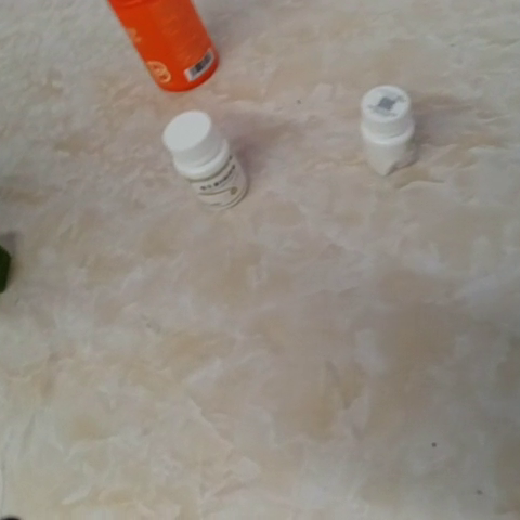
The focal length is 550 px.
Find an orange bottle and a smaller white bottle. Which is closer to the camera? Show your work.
Orange bottle: pixel (166, 31), depth ≈ 35.6 cm
Smaller white bottle: pixel (203, 157), depth ≈ 29.9 cm
Depths: 29.9 < 35.6
Closer to the camera: smaller white bottle
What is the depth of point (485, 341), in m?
0.26
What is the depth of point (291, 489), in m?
0.25
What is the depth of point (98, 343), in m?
0.32
